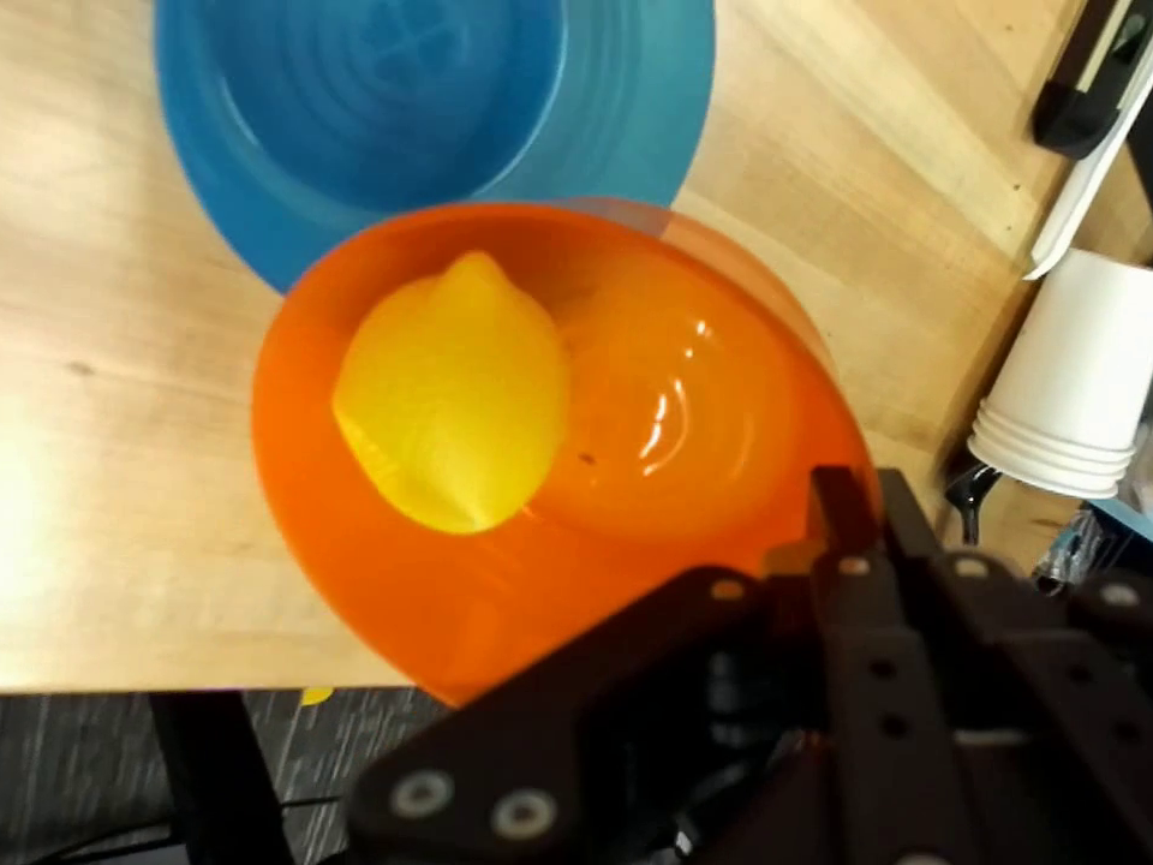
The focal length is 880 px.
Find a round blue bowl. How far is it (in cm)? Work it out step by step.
Location: (416, 113)
Opposite edges: (174, 146), (697, 146)
Span in pixels = 697 − 174 = 523 px
Real span ≈ 13.1 cm
Distance from the camera = focal length × real span / span in pixels = 880 × 13.1 / 523 = 22.0 cm
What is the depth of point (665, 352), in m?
0.180
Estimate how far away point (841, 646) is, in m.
0.100
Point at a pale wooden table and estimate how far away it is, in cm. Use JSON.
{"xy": [70, 479], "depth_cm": 21.7}
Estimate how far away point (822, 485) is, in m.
0.158
